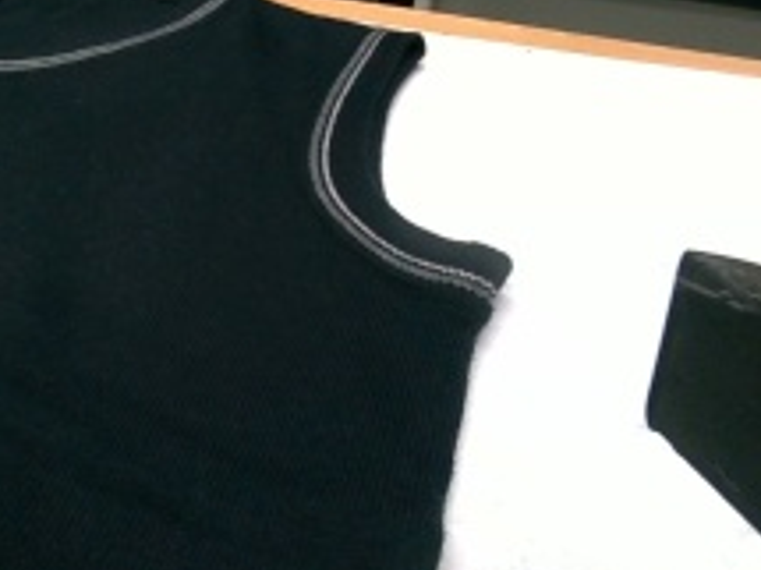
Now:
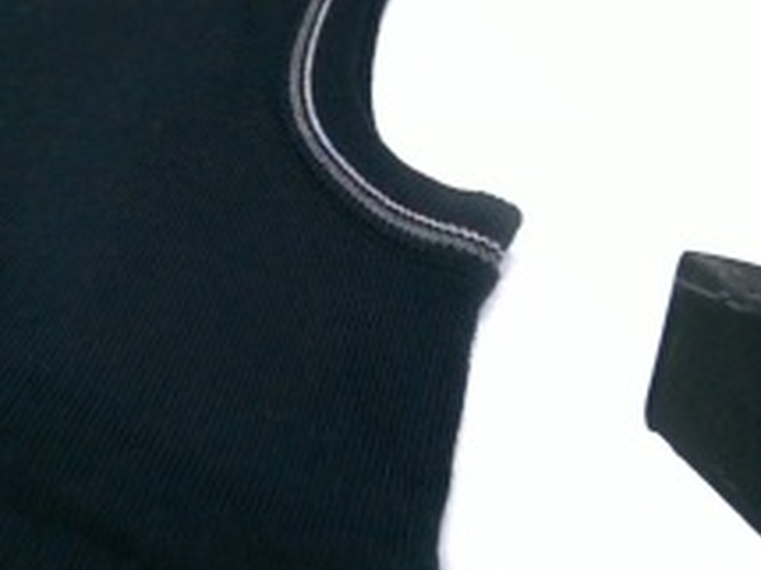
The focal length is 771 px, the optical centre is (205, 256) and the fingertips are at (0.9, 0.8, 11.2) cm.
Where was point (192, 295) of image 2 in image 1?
[229, 321]
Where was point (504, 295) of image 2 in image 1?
[498, 325]
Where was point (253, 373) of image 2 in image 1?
[282, 380]
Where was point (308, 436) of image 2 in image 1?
[331, 428]
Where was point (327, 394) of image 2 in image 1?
[346, 396]
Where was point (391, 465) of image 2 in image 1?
[401, 450]
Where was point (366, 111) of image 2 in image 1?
[376, 182]
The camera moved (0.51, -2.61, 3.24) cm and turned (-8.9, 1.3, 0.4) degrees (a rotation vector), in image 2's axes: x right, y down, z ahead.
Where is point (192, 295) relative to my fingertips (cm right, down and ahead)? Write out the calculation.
Match in image 1: (229, 321)
Lens distortion: small
Without the rotation = (229, 321) rotated by (8.9, -1.3, -0.4) degrees = (211, 201)
Shift in y = 201 - 295 = -94 px
Pixels from centre = 201 - 256 = -55 px
Depth = (focal length * move down - pixels from centre * move ahead) / shift = (771 * (-2.61) - (-55) * 3.24) / (-94) = (-2012.31 - (-178.2)) / (-94) = -1834.11 / (-94) = 19.5 cm
Right of the camera = (x - centre x) * depth / focal length = (192 - 205) * 19.5 / 771 = -0.3 cm
Down from the camera = (y - centre y) * depth / focal length = (295 - 256) * 19.5 / 771 = 1.0 cm
Offset = (right, down, depth) - fingertips = (-0.3, 1.0, 19.5) - (0.9, 0.8, 11.2) = (-1.2, 0.2, 8.3) cm
Between the fingers? no
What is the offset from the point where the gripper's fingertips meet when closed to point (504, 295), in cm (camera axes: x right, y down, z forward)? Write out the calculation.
Match in image 1: (498, 325)
Lens distortion: small
Without the rotation = (498, 325) rotated by (8.9, -1.3, -0.4) degrees = (478, 203)
Shift in y = 203 - 295 = -92 px
Pixels from centre = 203 - 256 = -53 px
Depth = (focal length * move down - pixels from centre * move ahead) / shift = (771 * (-2.61) - (-53) * 3.24) / (-92) = (-2012.31 - (-171.72)) / (-92) = -1840.59 / (-92) = 20.0 cm
Right of the camera = (x - centre x) * depth / focal length = (504 - 205) * 20.0 / 771 = 7.8 cm
Down from the camera = (y - centre y) * depth / focal length = (295 - 256) * 20.0 / 771 = 1.0 cm
Offset = (right, down, depth) - fingertips = (7.8, 1.0, 20.0) - (0.9, 0.8, 11.2) = (6.9, 0.2, 8.8) cm
Between the fingers? no
